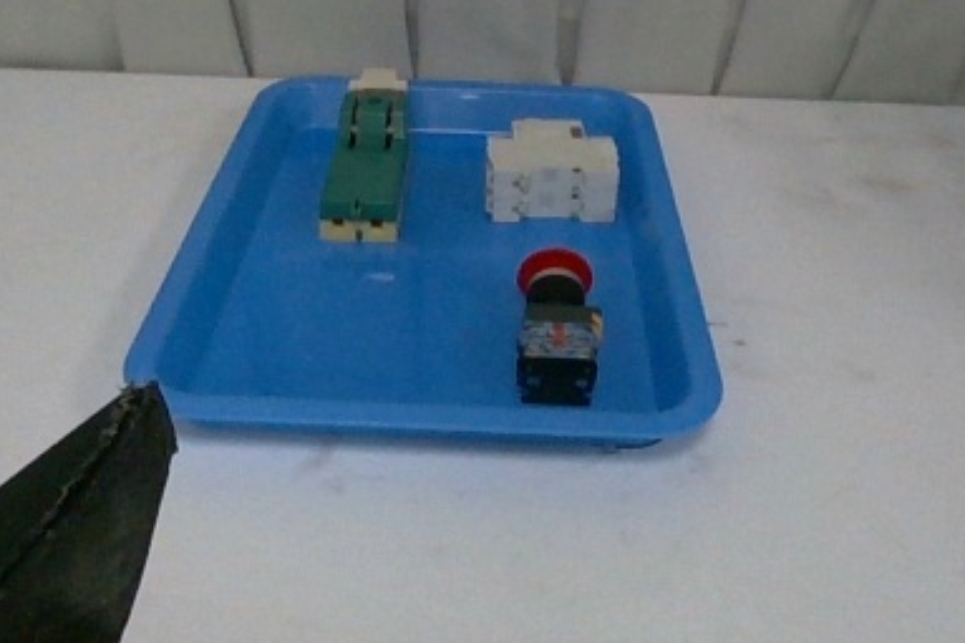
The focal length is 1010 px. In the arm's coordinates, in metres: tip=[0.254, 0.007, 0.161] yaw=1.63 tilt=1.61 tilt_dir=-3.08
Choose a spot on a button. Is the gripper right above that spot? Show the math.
Button: at (553, 331)
Where the gripper would land: below the image
Offset right in the image ~ 0.037 m
Offset up in the image ~ 0.303 m
Image right, in the arm's axes = (cos(yaw), sin(yaw)) = (cos(1.63), sin(1.63)) = (-0.059, 0.998)
Image up, in the arm's axes = (-sin(yaw), cos(yaw)) = (-0.998, -0.059)
Move = offset right * image right + offset up * image up = 0.037 * (-0.059, 0.998) + 0.303 * (-0.998, -0.059) = (-0.305, 0.019) m
Goal = tip + move = (0.254, 0.007) + (-0.305, 0.019) = (-0.051, 0.026) m
Length of the move = sqrt((-0.305)**2 + 0.019**2) = 0.306 m
Lined up (within 0.02 m)? 0.306 >= 0.02, so no
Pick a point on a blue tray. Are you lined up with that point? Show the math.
Blue tray: at (321, 326)
Where the gripper would land: below the image
Offset right in the image ~ -0.077 m
Offset up in the image ~ 0.343 m
Image right, in the arm's axes = (cos(yaw), sin(yaw)) = (cos(1.63), sin(1.63)) = (-0.059, 0.998)
Image up, in the arm's axes = (-sin(yaw), cos(yaw)) = (-0.998, -0.059)
Move = offset right * image right + offset up * image up = -0.077 * (-0.059, 0.998) + 0.343 * (-0.998, -0.059) = (-0.338, -0.097) m
Goal = tip + move = (0.254, 0.007) + (-0.338, -0.097) = (-0.084, -0.090) m
Length of the move = sqrt((-0.338)**2 + (-0.097)**2) = 0.352 m
Lined up (within 0.02 m)? 0.352 >= 0.02, so no
